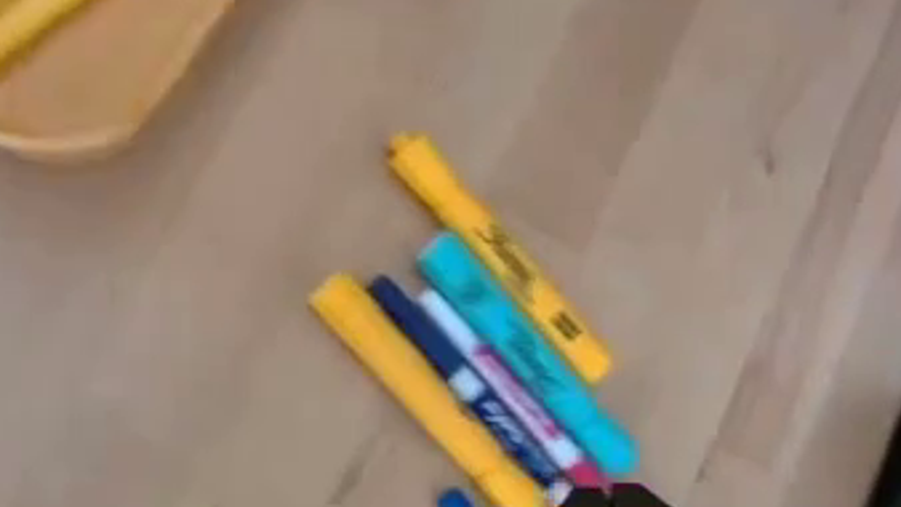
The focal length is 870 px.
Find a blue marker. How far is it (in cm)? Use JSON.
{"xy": [451, 268], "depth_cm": 32.3}
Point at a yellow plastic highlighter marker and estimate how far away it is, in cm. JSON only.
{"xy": [1, 36], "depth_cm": 27.4}
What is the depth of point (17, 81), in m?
0.283
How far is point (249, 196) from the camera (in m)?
0.311
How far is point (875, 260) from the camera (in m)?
0.418
